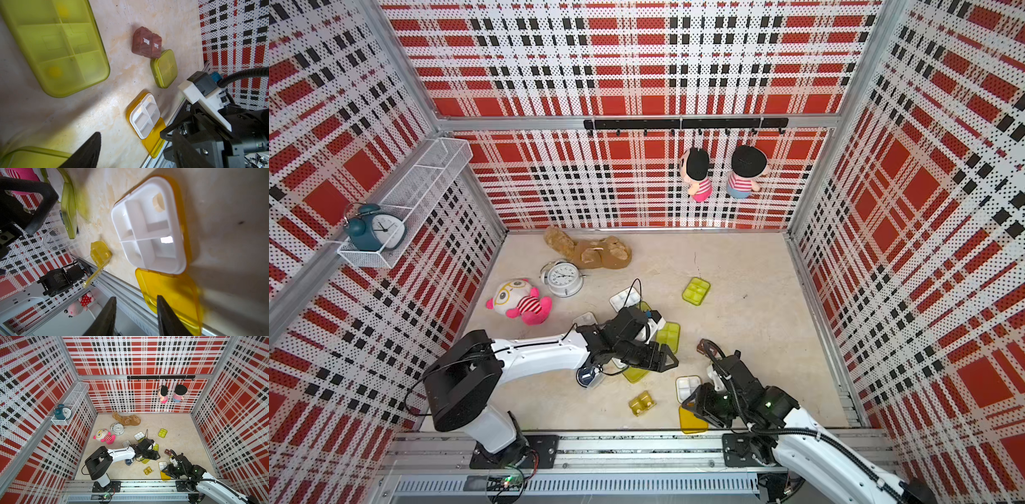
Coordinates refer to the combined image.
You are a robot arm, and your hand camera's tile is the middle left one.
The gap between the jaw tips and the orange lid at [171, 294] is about 4 cm.
